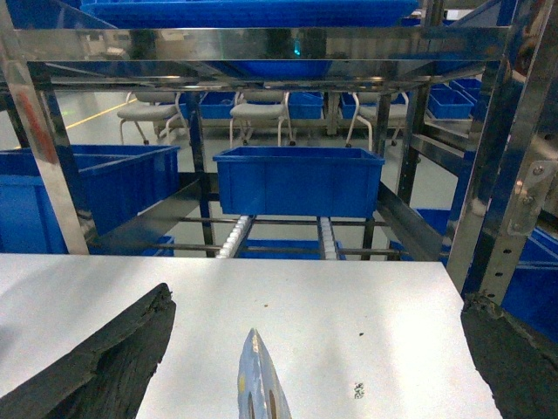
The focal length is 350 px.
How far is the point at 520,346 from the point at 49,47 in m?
0.563

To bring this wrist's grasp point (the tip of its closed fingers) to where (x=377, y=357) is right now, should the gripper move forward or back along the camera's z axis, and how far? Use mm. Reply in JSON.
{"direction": "forward", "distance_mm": 300}

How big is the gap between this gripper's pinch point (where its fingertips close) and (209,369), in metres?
0.338

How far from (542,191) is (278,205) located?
2.037 ft

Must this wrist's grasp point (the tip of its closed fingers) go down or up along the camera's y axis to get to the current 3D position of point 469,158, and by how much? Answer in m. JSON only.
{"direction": "up", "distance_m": 0.107}

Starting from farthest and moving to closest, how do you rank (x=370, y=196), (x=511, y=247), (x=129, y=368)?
1. (x=370, y=196)
2. (x=511, y=247)
3. (x=129, y=368)

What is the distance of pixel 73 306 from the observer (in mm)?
488

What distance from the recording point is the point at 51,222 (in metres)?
0.650

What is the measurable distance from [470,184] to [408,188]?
70.3cm

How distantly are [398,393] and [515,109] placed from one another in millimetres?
379

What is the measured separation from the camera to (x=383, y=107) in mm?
1113

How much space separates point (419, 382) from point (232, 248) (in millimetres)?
498

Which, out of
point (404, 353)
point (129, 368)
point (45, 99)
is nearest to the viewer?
point (129, 368)

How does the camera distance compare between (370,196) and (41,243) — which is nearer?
(41,243)

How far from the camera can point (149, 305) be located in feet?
0.281

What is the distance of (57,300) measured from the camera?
497 mm

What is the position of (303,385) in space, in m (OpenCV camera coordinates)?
(0.017, 0.180, 0.370)

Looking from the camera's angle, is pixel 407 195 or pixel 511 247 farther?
pixel 407 195

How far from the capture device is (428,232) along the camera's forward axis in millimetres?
743

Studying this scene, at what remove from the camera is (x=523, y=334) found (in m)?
0.080

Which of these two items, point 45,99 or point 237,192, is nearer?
point 45,99

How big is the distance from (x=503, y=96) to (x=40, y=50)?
593 mm

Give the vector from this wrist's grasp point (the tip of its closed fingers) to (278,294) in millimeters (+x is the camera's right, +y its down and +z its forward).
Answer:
(-22, 89, 399)

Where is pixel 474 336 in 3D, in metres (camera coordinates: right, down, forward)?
(0.051, 0.032, 0.094)

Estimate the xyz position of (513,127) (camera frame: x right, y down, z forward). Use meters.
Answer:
(0.302, -0.120, 0.465)

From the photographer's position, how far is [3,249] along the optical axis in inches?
26.41

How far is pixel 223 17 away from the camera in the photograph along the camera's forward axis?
430 millimetres
